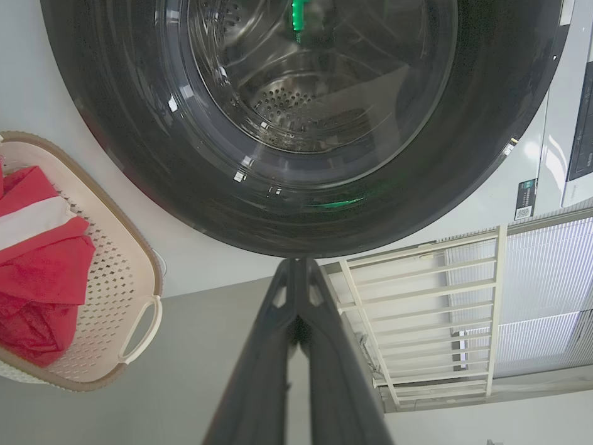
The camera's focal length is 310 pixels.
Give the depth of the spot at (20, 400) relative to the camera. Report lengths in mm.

Maybe 384 millimeters.

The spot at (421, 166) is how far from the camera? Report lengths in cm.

Looks like 35.2 centimeters.

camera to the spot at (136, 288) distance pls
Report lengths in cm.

47.8 centimeters, roughly.

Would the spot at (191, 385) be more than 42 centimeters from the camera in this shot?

yes

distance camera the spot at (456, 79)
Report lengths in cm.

Its depth is about 29.8 centimeters.

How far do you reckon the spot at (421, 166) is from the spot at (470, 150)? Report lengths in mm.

Looks like 53 millimeters.

